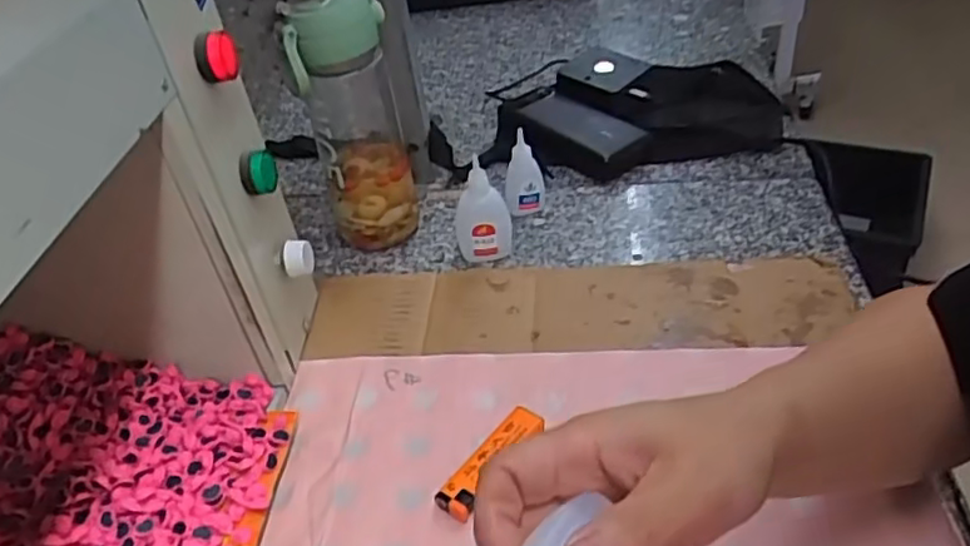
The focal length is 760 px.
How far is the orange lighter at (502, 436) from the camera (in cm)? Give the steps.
Endpoints: (532, 411), (446, 512)
True size ~ 8.0 cm
Apparent size = sqrt((532 - 446)**2 + (512 - 411)**2) = 133 px
Distance from the camera = focal length * true size / apparent size = 760 * 8.0 / 133 = 45.7 cm
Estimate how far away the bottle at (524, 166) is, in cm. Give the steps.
Endpoints: (521, 127), (521, 216)
True size ~ 8.0 cm
Apparent size = 216 - 127 = 89 px
Distance from the camera = focal length * true size / apparent size = 760 * 8.0 / 89 = 68.3 cm
